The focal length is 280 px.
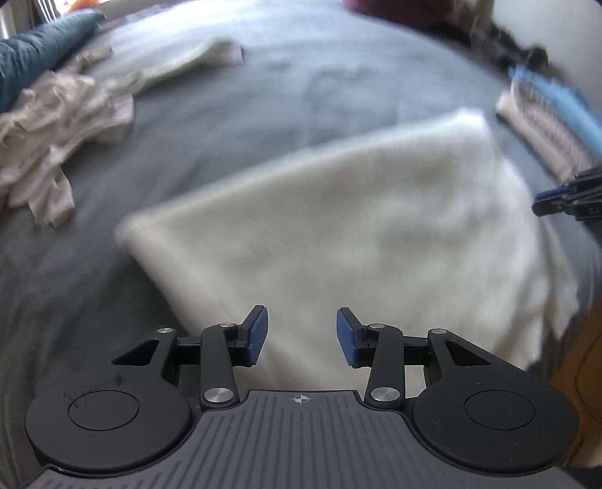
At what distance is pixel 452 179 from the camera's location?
253 millimetres

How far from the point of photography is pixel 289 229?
0.210 metres

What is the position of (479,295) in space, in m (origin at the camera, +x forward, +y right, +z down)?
(0.207, 0.154, 0.042)

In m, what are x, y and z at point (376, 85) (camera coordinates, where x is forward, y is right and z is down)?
(0.410, 0.125, -0.280)

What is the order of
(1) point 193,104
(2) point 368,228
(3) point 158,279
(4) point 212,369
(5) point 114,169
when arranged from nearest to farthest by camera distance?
1. (4) point 212,369
2. (3) point 158,279
3. (2) point 368,228
4. (5) point 114,169
5. (1) point 193,104

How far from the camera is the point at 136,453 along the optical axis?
0.037 m

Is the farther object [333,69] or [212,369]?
[333,69]

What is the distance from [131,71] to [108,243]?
1.427 ft

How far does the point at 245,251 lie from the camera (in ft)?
0.644

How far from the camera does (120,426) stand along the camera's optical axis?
0.043m

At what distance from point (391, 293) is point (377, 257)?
0.031 m

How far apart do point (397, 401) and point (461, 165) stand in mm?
280

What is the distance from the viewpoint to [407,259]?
0.716ft

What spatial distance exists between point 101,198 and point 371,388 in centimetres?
33.4

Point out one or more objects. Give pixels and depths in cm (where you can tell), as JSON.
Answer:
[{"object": "cream fleecy garment", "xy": [338, 225], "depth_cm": 22.0}, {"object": "crumpled beige garment", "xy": [63, 120]}, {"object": "grey bed cover", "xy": [225, 112], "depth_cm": 34.0}]

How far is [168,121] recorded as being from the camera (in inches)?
12.98

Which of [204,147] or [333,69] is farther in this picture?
[333,69]

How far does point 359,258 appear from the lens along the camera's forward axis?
211 mm
